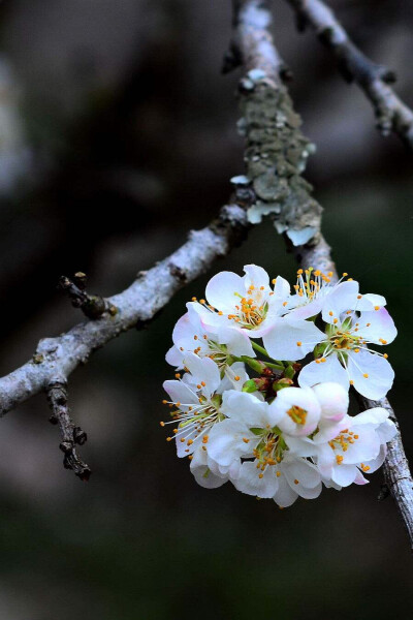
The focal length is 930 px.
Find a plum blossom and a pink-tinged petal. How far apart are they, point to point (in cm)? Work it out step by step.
Plum blossom: at (260, 312), depth: about 21.0 cm
Pink-tinged petal: at (291, 339), depth: about 20.0 cm
Gap in the image plane: about 0.8 cm
Depth gap = 21.0 - 20.0 = 1.0 cm
Total distance = sqrt(gap in the image plane^2 + depth gap^2) = sqrt(0.8^2 + 1.0^2) = 1.3 cm
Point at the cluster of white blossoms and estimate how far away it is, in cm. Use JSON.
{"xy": [279, 389], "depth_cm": 19.6}
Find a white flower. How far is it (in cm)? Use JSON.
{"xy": [265, 450], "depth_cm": 19.5}
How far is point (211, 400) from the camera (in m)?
0.206
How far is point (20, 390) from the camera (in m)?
0.212
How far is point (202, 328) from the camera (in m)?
0.205
